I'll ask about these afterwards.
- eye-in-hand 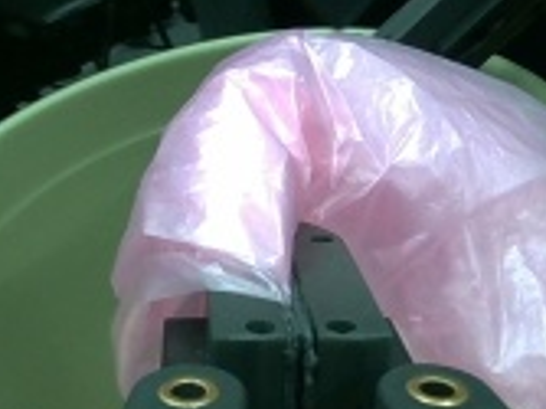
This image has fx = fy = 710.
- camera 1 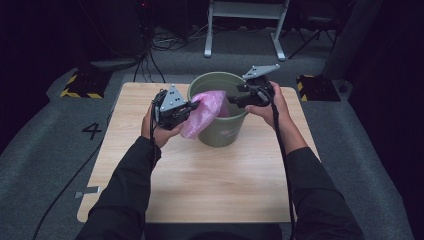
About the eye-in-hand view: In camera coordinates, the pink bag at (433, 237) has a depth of 4.9 in.
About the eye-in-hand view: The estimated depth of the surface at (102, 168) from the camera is 12.1 in.
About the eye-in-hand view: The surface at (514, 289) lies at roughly 4.6 in from the camera.
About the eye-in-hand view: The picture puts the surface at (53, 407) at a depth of 10.3 in.
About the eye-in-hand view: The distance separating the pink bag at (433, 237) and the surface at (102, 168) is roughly 8.2 in.
